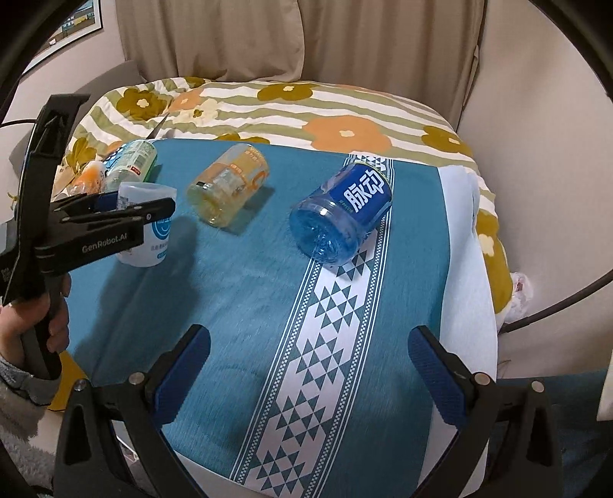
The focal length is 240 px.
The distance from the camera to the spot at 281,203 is 263 millimetres.
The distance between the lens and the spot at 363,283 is 211 millimetres.
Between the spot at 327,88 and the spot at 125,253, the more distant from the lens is the spot at 327,88.
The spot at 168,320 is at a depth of 189 millimetres.
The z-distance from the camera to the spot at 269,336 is 186 millimetres.
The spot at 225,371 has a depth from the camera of 169 millimetres.
